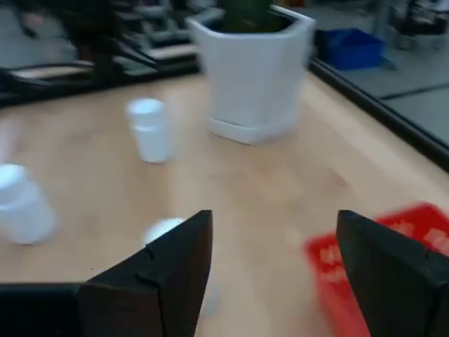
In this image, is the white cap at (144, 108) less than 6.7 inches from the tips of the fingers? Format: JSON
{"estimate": false}
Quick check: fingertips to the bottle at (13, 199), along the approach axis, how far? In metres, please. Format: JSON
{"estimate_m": 0.138}
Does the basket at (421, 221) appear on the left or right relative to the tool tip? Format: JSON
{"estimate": "right"}
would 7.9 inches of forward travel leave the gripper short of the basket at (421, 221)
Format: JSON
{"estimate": false}
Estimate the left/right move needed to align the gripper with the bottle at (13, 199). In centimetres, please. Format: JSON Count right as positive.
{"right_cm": -21.1}
